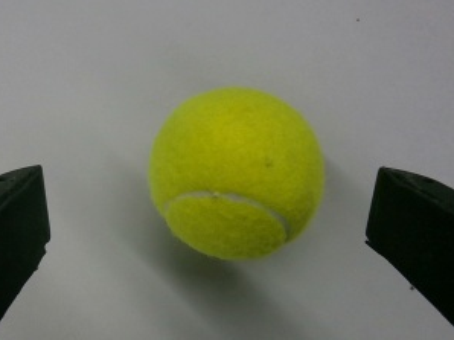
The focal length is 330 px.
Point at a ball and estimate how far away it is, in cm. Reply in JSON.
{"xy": [238, 173], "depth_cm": 9.9}
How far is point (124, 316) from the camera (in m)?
0.144
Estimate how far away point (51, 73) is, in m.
0.187
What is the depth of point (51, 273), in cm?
15.0
